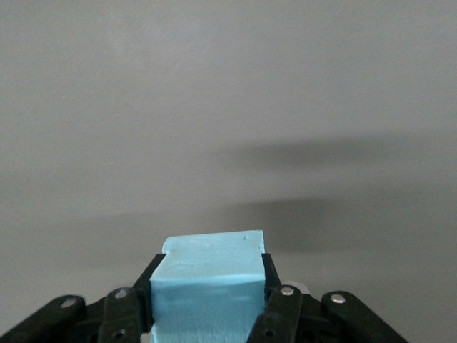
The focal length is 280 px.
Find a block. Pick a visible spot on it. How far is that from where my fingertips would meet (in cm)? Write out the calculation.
Where the fingertips would meet: pixel (213, 279), depth ≈ 16.4 cm
Block: pixel (206, 275), depth ≈ 13.2 cm
Ahead = object depth − fingertip depth = 13.2 − 16.4 = -3.2 cm
Right of the fingertips ≈ -0.1 cm
Down from the fingertips ≈ -1.4 cm
Total distance = √(ahead² + right² + down²) = √((-3.2)² + (-0.1)² + (-1.4)²) = 3.5 cm
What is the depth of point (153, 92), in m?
0.297
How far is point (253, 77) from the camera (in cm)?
28.8
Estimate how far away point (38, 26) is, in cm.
28.3
